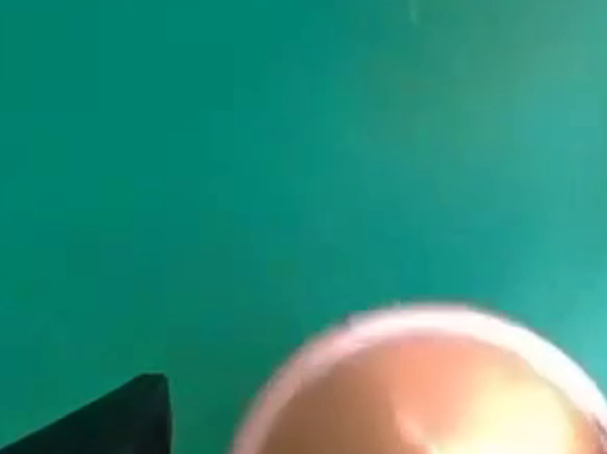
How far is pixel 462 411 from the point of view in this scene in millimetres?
89

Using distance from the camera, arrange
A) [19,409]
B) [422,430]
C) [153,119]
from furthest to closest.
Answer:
[153,119]
[19,409]
[422,430]

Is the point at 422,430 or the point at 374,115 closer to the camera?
the point at 422,430

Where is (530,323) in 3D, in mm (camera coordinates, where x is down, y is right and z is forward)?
(31, 72, 208)

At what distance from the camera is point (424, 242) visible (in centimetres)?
21.6

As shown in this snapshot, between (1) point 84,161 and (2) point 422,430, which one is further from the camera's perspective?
(1) point 84,161

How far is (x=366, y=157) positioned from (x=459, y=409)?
143mm

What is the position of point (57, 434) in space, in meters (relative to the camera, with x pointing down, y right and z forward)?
(0.025, -0.030, 0.081)

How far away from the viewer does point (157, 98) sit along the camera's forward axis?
22.7cm

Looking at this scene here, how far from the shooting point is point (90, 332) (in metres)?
0.201

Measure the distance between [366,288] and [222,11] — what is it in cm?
10.8

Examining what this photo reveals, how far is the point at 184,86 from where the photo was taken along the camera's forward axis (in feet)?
0.751

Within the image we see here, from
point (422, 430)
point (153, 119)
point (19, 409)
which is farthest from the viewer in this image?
point (153, 119)

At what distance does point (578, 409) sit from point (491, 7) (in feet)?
0.622

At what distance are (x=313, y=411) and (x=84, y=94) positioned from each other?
0.169m

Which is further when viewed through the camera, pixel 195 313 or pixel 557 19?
pixel 557 19

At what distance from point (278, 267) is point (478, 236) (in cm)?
6.6

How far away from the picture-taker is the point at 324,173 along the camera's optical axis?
8.71 inches

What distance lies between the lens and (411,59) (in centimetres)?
23.7

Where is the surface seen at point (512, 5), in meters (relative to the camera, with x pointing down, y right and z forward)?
(-0.080, 0.076, 0.247)

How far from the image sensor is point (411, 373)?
9.0 centimetres

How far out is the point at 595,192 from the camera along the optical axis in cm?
22.5

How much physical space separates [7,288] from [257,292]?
0.074m
